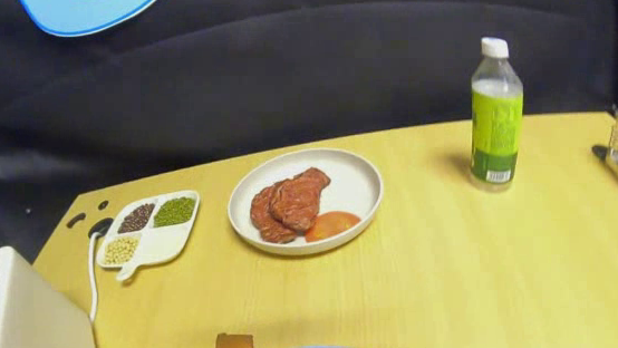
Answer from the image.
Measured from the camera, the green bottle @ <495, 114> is 38 cm away.
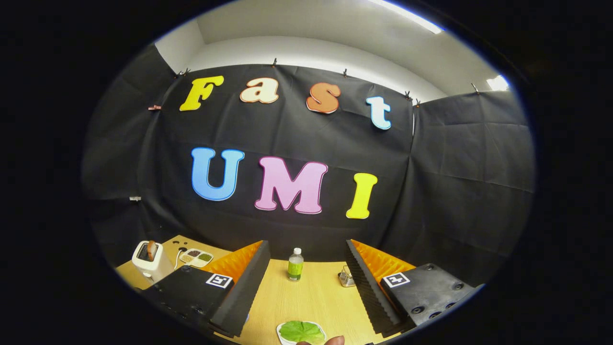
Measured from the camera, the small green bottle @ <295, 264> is 55 cm away.
